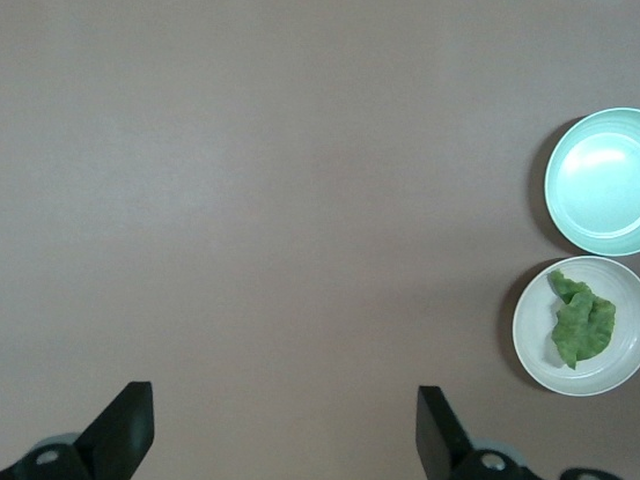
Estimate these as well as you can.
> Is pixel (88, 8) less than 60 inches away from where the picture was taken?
yes
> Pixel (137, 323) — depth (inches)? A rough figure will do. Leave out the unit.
25
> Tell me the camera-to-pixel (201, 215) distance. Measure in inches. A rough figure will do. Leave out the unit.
24
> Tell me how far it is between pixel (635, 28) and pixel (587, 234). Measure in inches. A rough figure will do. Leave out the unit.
11
